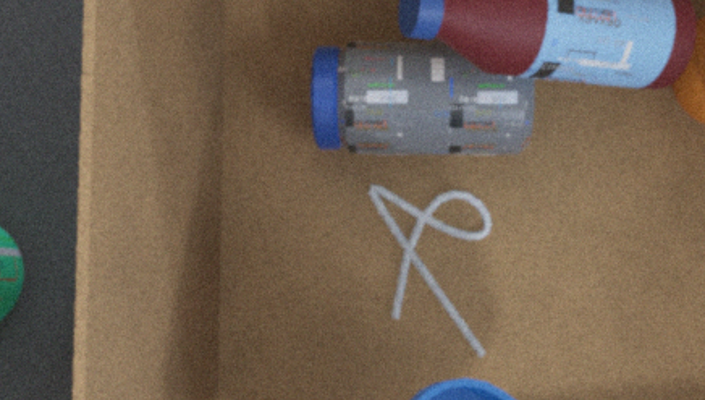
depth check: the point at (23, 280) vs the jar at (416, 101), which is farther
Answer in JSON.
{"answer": "point at (23, 280)"}
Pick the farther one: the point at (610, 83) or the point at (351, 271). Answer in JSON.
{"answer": "point at (351, 271)"}
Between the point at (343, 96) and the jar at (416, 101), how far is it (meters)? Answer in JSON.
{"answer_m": 0.042}
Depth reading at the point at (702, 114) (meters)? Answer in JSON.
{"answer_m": 0.500}
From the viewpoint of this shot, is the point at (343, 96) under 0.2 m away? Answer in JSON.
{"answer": false}
